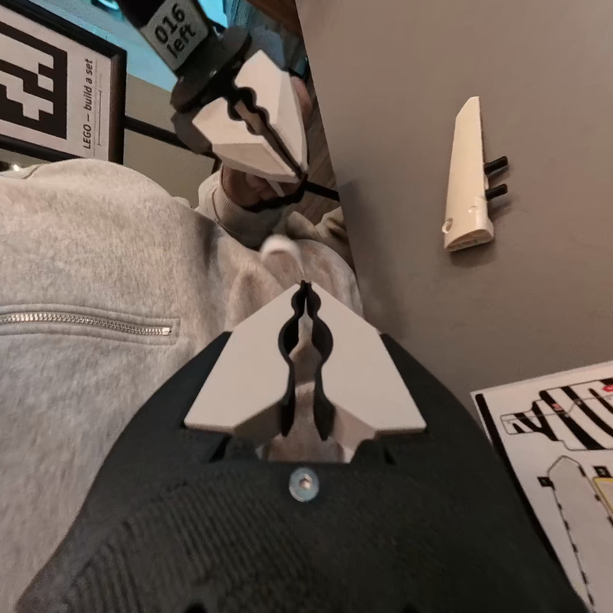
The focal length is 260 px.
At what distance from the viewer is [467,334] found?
0.472ft

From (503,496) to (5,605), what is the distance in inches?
8.70

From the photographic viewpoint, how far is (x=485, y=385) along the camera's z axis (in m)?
0.135

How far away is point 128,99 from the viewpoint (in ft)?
9.727

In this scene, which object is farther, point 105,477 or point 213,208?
point 213,208

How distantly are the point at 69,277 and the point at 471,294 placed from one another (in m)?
0.268

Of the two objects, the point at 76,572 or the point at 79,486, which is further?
the point at 79,486

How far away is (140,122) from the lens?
21.79 inches

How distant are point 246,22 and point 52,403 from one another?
4.714 metres

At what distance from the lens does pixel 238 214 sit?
0.286 m

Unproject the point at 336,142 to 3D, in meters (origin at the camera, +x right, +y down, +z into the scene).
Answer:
(0.030, -0.168, 0.264)

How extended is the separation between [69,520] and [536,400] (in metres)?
0.247

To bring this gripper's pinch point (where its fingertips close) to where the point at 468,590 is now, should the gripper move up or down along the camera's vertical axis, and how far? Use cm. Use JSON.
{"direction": "down", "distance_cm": 5.7}

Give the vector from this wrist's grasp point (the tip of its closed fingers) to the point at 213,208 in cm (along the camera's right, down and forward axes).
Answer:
(-11.3, -10.5, 16.1)

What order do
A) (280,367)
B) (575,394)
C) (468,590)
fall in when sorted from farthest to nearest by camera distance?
(575,394) → (280,367) → (468,590)

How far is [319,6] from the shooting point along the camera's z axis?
307mm

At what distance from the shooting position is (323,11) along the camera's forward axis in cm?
29.9

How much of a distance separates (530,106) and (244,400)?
0.609 ft

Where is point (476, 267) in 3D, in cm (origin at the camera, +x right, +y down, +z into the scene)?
(9.4, -2.2, 14.2)

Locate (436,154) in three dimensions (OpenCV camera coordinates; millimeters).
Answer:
(85, -99, 167)

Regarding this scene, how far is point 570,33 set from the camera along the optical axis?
0.377 feet

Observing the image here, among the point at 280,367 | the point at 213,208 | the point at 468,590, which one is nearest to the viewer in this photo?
the point at 468,590

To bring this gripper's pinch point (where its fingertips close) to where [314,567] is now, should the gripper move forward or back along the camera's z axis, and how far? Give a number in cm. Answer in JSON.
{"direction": "back", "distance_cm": 11.2}

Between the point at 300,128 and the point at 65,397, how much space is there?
0.696 ft

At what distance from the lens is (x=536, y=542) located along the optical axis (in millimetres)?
46

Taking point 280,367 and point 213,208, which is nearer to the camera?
point 280,367

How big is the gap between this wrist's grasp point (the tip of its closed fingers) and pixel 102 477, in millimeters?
119
